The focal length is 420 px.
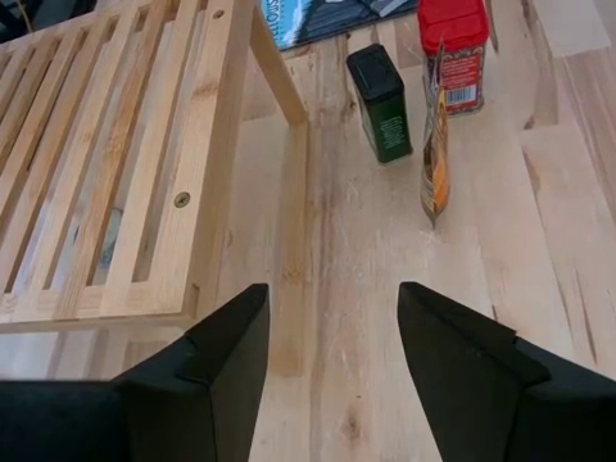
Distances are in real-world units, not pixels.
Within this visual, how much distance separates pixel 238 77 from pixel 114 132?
0.084 metres

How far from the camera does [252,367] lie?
8.4 centimetres

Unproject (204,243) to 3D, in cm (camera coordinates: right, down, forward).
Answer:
(-5.2, 0.6, 20.4)

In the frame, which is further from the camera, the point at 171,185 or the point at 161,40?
the point at 161,40

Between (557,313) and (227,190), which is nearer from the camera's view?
(227,190)

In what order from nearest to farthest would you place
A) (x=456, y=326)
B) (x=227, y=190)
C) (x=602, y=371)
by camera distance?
(x=456, y=326) → (x=227, y=190) → (x=602, y=371)

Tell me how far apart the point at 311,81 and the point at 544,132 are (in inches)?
9.67

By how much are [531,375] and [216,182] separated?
0.610 ft

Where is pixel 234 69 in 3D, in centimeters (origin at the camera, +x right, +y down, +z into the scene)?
(-4.7, -10.1, 25.9)

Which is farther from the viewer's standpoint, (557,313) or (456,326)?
(557,313)

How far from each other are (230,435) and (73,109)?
0.277 metres

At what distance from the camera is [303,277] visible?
0.364 metres

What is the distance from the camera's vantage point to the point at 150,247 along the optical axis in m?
0.215

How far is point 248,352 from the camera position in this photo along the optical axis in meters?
0.080

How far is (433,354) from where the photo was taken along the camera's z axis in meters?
0.086

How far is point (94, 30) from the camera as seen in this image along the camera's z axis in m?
0.309

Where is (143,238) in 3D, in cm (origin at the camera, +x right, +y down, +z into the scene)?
(-8.5, 0.4, 21.0)

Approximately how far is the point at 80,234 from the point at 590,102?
411 mm

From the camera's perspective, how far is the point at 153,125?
24.2 centimetres

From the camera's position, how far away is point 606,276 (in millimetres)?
299

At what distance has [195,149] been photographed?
0.220 m

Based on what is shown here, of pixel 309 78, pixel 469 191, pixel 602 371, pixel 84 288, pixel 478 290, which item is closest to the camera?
pixel 84 288

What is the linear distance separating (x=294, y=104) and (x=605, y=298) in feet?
1.000
